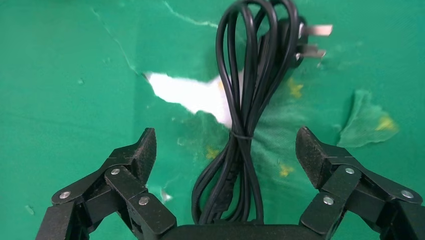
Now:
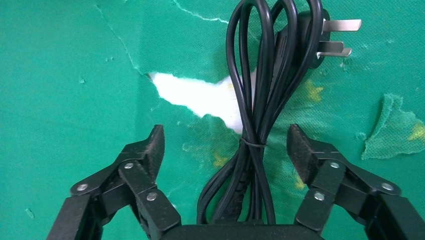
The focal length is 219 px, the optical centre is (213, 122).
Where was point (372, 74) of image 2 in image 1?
[345, 73]
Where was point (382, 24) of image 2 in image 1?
[352, 28]
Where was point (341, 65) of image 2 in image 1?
[318, 65]
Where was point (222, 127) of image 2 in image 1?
[214, 122]
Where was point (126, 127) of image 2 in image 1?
[123, 124]
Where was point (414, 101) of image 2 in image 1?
[380, 96]
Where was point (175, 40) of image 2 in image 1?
[169, 43]
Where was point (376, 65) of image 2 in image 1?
[348, 64]
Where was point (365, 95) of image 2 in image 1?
[339, 91]
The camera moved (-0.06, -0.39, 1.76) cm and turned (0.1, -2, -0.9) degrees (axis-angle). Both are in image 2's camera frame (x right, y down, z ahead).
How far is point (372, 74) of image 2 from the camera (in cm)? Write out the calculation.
In image 1: (345, 73)
Lens distortion: small
Without the rotation = (345, 73) rotated by (-0.1, 2, 0.9) degrees = (356, 75)
Parallax in x = 356 - 372 = -16 px
Pixels from centre = 356 - 213 = 143 px
Depth = (focal length × move right - pixels from centre × move ahead) / parallax = (219 × (-0.06) - 143 × 1.76) / (-16) = (-13.14 - 251.68) / (-16) = -264.82 / (-16) = 16.6 cm
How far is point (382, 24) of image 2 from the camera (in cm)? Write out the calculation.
In image 1: (352, 28)
Lens distortion: small
Without the rotation = (352, 28) rotated by (-0.1, 2, 0.9) degrees = (364, 29)
Parallax in x = 364 - 382 = -18 px
Pixels from centre = 364 - 213 = 151 px
Depth = (focal length × move right - pixels from centre × move ahead) / parallax = (219 × (-0.06) - 151 × 1.76) / (-18) = (-13.14 - 265.76) / (-18) = -278.9 / (-18) = 15.5 cm
